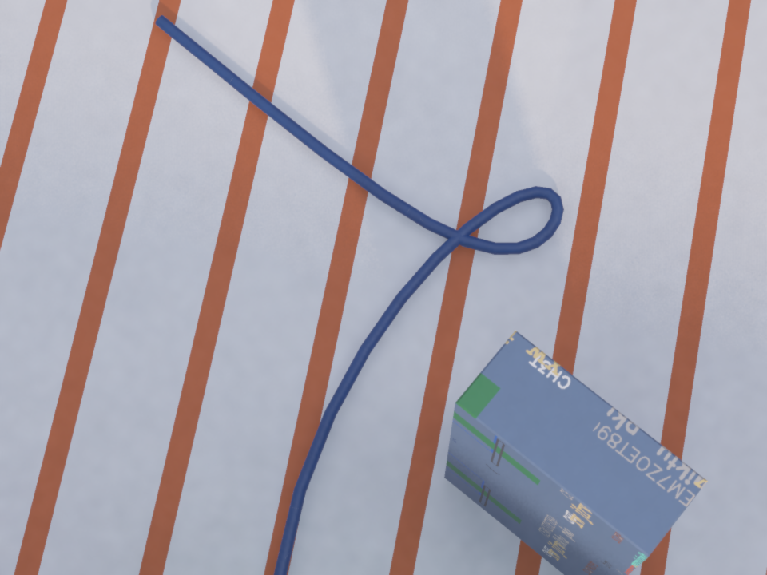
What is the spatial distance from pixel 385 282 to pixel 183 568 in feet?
0.576

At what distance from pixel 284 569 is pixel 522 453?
0.667ft

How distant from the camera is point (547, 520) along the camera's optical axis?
0.750 metres

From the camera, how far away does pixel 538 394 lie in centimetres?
68.2

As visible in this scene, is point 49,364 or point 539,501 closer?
point 539,501

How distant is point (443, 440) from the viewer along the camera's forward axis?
85.8 cm

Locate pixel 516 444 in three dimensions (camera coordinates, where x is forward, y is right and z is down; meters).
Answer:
(0.676, 0.052, 0.062)

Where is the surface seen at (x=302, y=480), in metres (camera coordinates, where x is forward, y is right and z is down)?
(0.847, -0.040, 0.095)

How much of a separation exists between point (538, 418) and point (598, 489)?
0.036 m

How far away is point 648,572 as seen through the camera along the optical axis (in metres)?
0.839

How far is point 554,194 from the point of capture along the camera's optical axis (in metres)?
0.886

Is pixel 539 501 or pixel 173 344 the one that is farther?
pixel 173 344

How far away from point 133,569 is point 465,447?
197mm

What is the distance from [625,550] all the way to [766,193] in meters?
0.277

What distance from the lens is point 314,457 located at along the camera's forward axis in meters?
0.850

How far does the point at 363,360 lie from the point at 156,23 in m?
0.215

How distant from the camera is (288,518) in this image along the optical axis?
84.3 cm

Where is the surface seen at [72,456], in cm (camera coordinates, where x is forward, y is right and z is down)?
(85.7, -15.5, 8.4)

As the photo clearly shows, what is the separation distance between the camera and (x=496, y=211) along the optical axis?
0.885 m

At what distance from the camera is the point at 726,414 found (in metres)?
0.860
